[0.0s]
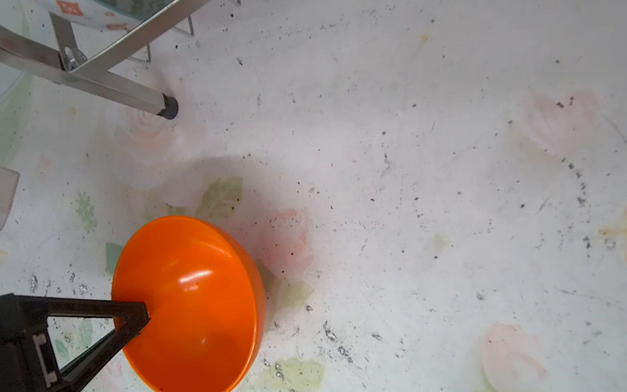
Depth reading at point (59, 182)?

33.2 centimeters

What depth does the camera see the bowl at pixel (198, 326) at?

24.7 centimeters

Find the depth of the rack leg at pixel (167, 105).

27.5 centimeters

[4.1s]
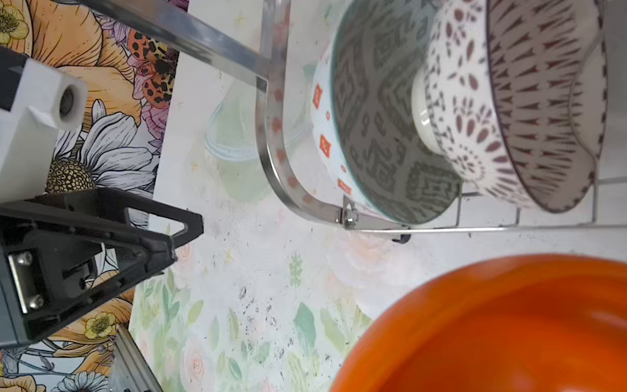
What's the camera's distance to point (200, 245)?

54.6 centimeters

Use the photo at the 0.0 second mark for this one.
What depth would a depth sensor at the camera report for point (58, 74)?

20.8 centimeters

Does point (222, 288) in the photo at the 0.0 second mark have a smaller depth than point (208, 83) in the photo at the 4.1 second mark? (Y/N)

Y

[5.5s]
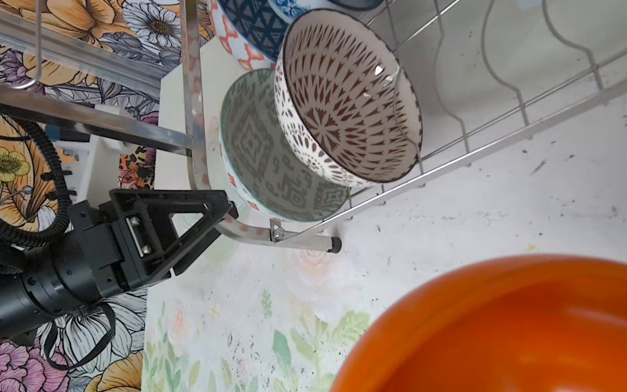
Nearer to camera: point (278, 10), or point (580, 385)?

Point (580, 385)

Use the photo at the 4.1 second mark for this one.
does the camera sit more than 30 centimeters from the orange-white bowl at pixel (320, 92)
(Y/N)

N

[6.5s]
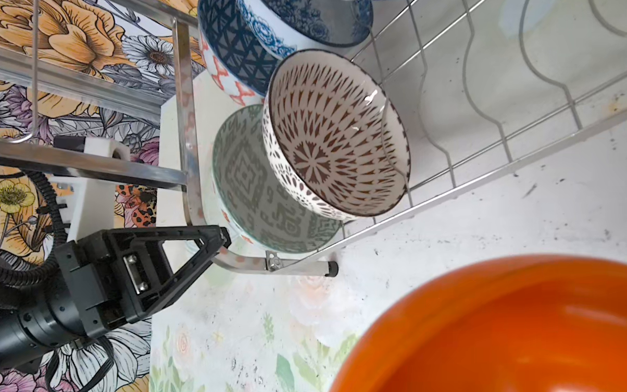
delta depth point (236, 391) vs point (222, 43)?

17.3 centimeters

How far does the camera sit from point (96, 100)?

78.3 centimeters

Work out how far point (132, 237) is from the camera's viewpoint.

25.4 centimeters

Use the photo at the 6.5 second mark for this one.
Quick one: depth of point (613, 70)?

21.7 centimeters

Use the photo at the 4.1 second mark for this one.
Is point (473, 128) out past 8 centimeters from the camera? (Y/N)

Y

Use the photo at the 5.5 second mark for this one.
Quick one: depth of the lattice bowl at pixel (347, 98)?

27.9 centimeters

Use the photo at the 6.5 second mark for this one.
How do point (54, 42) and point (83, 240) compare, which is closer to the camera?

Point (83, 240)

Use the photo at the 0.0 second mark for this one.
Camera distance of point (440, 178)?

21.6 centimeters

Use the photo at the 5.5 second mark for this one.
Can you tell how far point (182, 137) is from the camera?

29.1 centimeters

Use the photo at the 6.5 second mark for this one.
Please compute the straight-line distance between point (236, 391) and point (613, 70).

50.7 centimeters

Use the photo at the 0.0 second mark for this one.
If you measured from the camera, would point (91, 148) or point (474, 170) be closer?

Point (474, 170)

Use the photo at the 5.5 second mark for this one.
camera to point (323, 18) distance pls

24.6 centimeters

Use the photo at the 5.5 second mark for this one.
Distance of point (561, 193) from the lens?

22.6 centimeters

